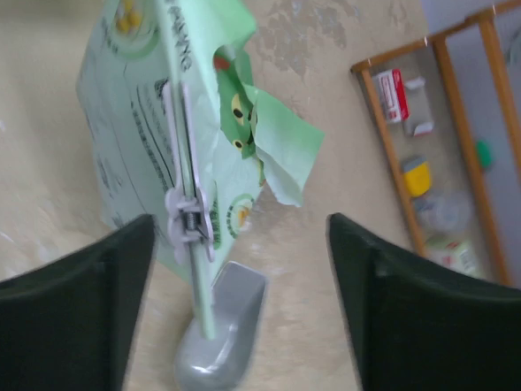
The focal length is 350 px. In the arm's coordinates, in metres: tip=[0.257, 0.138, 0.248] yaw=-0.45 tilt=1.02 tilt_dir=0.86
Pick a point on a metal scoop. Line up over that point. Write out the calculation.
Metal scoop: pixel (213, 364)
Going straight down, the gripper lands at: (207, 217)
Error right in the image ≈ 0.065 m
Error up in the image ≈ -0.169 m
Image right, in the arm's axes = (cos(yaw), sin(yaw)) = (cos(-0.45), sin(-0.45)) = (0.900, -0.435)
Image up, in the arm's axes = (-sin(yaw), cos(yaw)) = (0.435, 0.900)
Move = error right * image right + error up * image up = 0.065 * (0.900, -0.435) + (-0.169) * (0.435, 0.900) = (-0.015, -0.180) m
Target = tip + move = (0.257, 0.138) + (-0.015, -0.180) = (0.242, -0.042) m
Length of the move = sqrt((-0.015)^2 + (-0.180)^2) = 0.181 m
Already lined up (within 0.02 m)? 0.181 >= 0.02, so no
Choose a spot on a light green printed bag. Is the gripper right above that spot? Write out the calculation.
Light green printed bag: pixel (176, 26)
Going straight down, the gripper lands at: (207, 217)
Error right in the image ≈ -0.020 m
Error up in the image ≈ 0.104 m
Image right, in the arm's axes = (cos(yaw), sin(yaw)) = (cos(-0.45), sin(-0.45)) = (0.900, -0.435)
Image up, in the arm's axes = (-sin(yaw), cos(yaw)) = (0.435, 0.900)
Move = error right * image right + error up * image up = -0.020 * (0.900, -0.435) + 0.104 * (0.435, 0.900) = (0.027, 0.102) m
Target = tip + move = (0.257, 0.138) + (0.027, 0.102) = (0.284, 0.240) m
Length of the move = sqrt(0.027^2 + 0.102^2) = 0.106 m
Lined up (within 0.02 m)? 0.106 >= 0.02, so no
